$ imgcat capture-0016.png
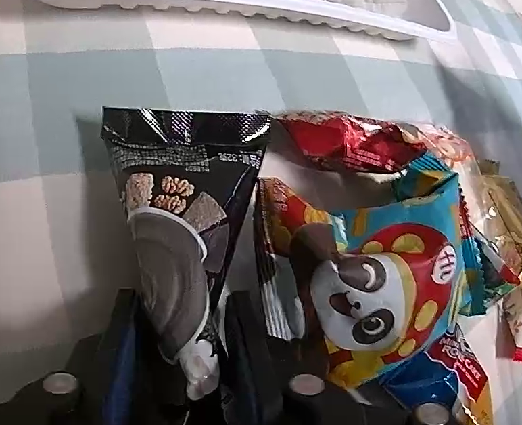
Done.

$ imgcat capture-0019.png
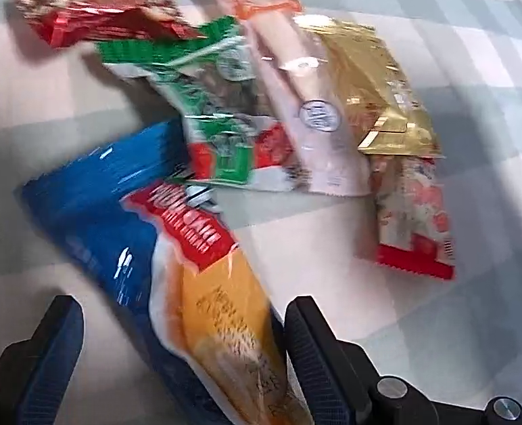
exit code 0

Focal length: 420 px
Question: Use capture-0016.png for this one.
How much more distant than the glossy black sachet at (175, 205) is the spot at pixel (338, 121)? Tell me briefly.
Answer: Approximately 68 mm.

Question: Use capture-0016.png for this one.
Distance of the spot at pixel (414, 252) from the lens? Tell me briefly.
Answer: It's about 142 mm away.

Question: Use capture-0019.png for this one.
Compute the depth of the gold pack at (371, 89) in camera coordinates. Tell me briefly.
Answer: 199 mm.

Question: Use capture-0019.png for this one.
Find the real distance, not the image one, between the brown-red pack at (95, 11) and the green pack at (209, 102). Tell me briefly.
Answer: roughly 63 mm

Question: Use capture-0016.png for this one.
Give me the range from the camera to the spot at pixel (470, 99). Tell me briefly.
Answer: It's about 324 mm away.

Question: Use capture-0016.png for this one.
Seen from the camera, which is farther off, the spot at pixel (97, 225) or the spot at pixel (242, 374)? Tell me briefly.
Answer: The spot at pixel (97, 225), by depth.

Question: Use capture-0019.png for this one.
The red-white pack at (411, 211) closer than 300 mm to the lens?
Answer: yes

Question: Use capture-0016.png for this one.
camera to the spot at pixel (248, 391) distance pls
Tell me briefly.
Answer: It's roughly 82 mm from the lens.

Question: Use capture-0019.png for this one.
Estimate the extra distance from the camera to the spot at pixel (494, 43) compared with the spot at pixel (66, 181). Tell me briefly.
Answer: The spot at pixel (494, 43) is 233 mm farther back.

